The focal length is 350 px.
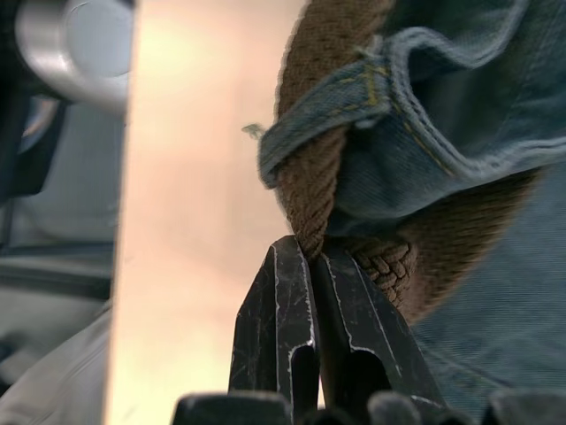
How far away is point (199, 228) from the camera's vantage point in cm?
16.3

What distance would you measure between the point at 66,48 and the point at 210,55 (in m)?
0.197

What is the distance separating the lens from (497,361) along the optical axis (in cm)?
15.2

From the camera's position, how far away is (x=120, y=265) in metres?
0.164

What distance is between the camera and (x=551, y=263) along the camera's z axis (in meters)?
0.147

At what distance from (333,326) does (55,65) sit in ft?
1.077

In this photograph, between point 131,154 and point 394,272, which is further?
point 131,154

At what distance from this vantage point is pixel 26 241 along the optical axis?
846mm

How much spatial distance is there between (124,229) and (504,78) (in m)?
0.162

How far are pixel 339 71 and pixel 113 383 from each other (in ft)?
0.581

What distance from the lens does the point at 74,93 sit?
29.6cm

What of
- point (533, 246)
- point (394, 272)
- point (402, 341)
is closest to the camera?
point (402, 341)

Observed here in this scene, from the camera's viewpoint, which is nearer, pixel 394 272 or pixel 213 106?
pixel 394 272

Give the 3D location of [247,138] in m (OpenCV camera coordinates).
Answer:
(-0.018, -0.034, 0.160)

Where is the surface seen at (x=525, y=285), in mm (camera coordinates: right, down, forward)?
(103, 32, 147)

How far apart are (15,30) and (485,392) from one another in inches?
15.81

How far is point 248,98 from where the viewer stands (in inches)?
6.27

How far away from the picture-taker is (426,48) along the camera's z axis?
71 millimetres

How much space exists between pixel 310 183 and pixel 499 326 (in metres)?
0.128

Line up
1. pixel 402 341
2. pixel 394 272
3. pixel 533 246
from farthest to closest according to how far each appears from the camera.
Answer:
pixel 533 246 → pixel 394 272 → pixel 402 341

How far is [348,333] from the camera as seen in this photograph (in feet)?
0.198

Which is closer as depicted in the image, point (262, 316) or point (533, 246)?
point (262, 316)

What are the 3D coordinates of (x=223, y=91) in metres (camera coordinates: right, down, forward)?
(-0.029, -0.055, 0.159)
